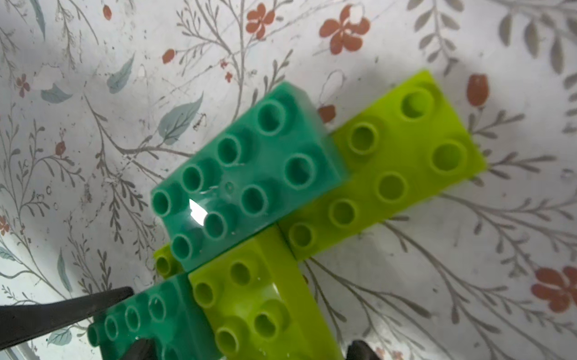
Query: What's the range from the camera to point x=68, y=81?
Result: 0.173 m.
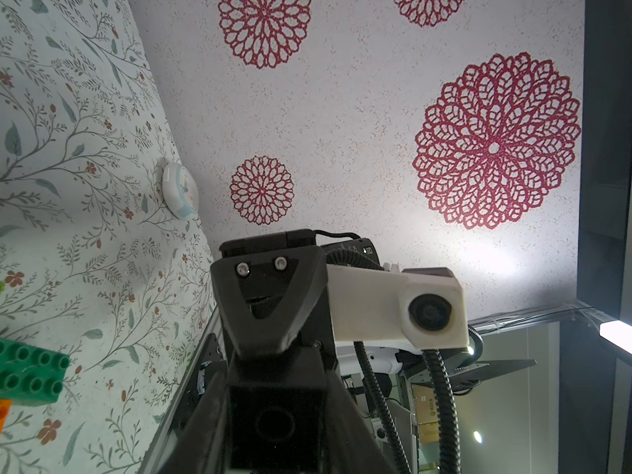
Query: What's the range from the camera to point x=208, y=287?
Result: 0.581 m.
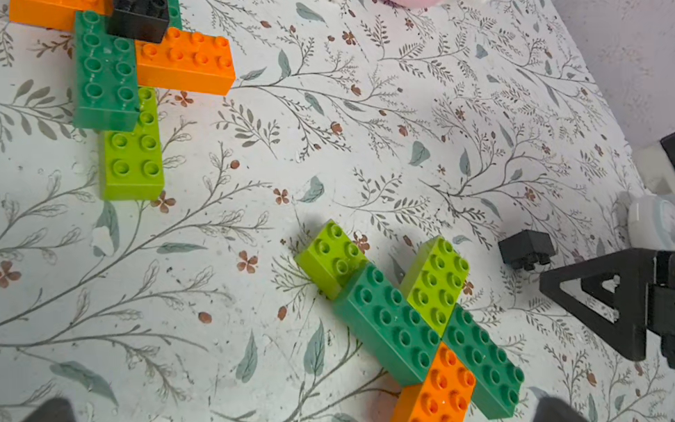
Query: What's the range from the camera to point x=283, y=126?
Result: 0.355 m.
